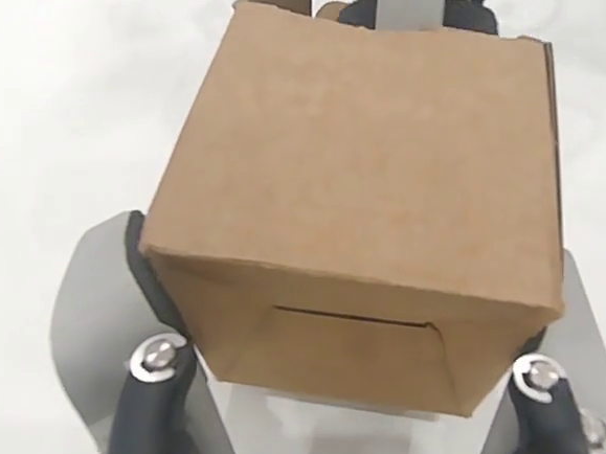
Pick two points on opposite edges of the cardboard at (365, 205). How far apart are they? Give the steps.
True size ≈ 8.2 cm
Endpoints: (174, 150), (561, 263)
Apparent size = sqrt((561 - 174)^2 + (263 - 150)^2) = 403 px
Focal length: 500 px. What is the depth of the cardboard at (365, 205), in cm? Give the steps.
Distance from the camera = focal length * true size / apparent size = 500 * 8.2 / 403 = 10.2 cm
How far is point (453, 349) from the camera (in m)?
0.11
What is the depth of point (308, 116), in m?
0.10
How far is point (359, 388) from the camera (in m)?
0.14
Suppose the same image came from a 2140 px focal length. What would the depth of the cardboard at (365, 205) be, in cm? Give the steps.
Distance from the camera = focal length * true size / apparent size = 2140 * 8.2 / 403 = 43.5 cm
